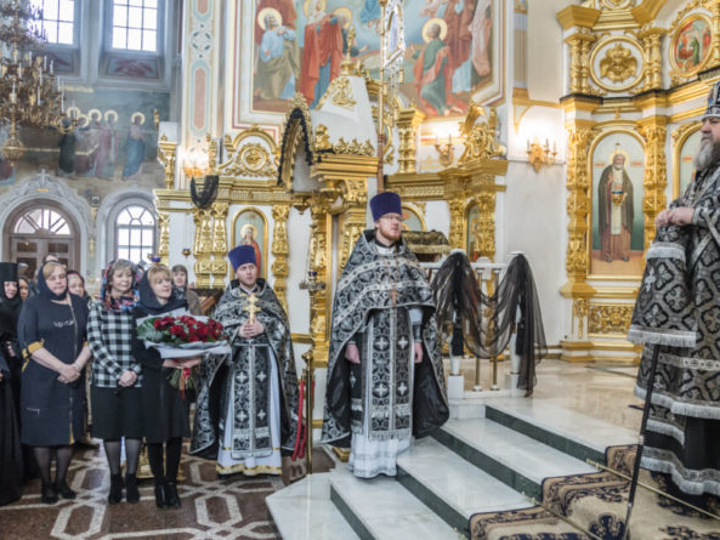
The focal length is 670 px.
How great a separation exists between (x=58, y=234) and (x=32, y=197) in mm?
1290

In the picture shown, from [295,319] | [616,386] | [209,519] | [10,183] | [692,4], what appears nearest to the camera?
[209,519]

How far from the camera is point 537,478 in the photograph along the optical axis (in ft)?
13.5

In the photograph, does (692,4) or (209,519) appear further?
(692,4)

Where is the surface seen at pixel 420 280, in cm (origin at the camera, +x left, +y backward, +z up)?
(-47, -511, -8)

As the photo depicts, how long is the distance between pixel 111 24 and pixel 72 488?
18.9 metres

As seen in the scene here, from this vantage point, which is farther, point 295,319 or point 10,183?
point 10,183

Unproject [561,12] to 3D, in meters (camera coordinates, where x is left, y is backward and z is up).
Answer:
(-3.11, -10.16, 3.96)

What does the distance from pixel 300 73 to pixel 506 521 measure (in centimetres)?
1267

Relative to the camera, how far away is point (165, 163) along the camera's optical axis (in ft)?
50.2

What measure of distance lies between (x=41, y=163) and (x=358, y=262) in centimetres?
1746

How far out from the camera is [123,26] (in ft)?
70.2

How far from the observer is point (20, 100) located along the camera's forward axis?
51.6 ft

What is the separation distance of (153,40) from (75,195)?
575cm

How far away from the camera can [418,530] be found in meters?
4.05

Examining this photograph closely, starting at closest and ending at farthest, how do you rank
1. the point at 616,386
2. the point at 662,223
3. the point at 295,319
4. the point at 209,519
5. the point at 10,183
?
the point at 662,223, the point at 209,519, the point at 616,386, the point at 295,319, the point at 10,183

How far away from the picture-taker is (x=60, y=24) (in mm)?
20680

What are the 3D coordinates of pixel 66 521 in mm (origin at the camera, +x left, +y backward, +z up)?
(2125, -4887, -1821)

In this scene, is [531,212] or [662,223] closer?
[662,223]

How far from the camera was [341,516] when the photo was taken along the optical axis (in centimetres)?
472

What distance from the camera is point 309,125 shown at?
6.31 metres

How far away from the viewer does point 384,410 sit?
4993 mm

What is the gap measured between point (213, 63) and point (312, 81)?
236cm
